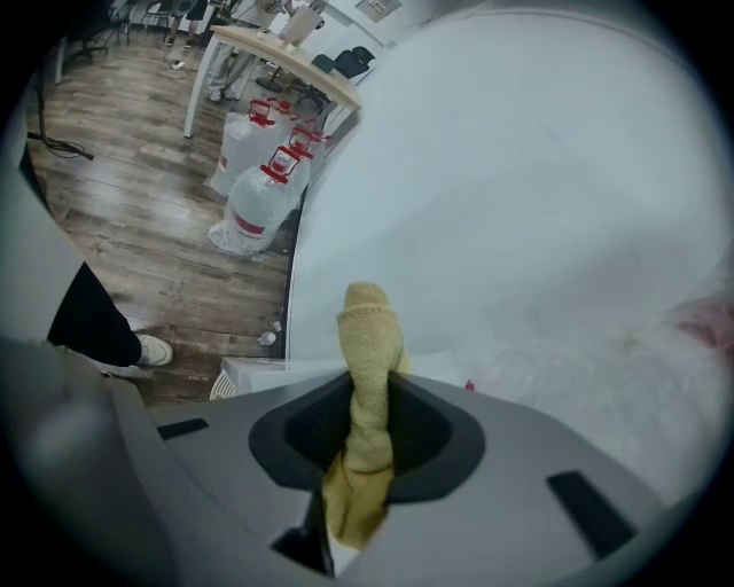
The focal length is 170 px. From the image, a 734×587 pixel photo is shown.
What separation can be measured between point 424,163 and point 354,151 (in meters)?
0.53

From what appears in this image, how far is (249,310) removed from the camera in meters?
0.73

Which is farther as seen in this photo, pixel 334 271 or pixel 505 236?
pixel 334 271

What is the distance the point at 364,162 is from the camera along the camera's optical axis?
614 mm

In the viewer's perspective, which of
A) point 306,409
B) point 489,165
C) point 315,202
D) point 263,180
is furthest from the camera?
point 315,202

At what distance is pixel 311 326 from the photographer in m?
0.59

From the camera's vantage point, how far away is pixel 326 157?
0.99 meters

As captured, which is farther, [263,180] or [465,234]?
[263,180]

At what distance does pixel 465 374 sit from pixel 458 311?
0.320ft

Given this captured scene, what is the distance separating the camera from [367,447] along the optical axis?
0.09 meters

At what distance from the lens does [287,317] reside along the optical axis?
789mm

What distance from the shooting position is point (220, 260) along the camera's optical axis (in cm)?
68.8

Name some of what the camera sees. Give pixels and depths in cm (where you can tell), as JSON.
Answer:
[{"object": "wooden floor", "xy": [139, 231]}, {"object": "light table", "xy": [286, 52]}, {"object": "shoe", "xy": [146, 349]}, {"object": "yellow cloth", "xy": [368, 344], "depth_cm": 9.8}]

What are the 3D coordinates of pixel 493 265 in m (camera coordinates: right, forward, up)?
(0.189, 0.235, 0.040)

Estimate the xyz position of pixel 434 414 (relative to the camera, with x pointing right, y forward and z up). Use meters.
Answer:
(0.027, 0.062, -0.052)

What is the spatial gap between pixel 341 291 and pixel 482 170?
454mm

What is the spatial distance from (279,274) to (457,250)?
89.8 cm

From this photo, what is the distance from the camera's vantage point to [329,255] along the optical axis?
1.982 feet
